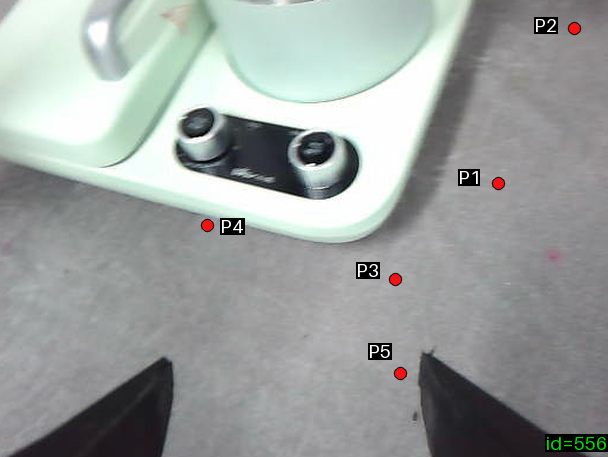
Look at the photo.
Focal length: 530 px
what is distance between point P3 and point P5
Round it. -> 6 cm
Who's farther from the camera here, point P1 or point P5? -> point P1
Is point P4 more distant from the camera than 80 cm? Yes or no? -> no
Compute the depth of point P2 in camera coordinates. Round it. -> 43 cm
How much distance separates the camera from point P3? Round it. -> 35 cm
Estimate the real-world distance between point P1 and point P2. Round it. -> 16 cm
